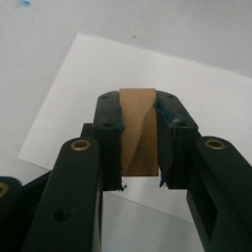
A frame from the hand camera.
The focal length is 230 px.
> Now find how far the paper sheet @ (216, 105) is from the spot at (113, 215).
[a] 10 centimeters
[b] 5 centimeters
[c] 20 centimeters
a
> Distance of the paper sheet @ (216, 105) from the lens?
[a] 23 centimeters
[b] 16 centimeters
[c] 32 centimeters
b
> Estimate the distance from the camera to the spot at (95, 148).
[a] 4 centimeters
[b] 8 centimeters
b
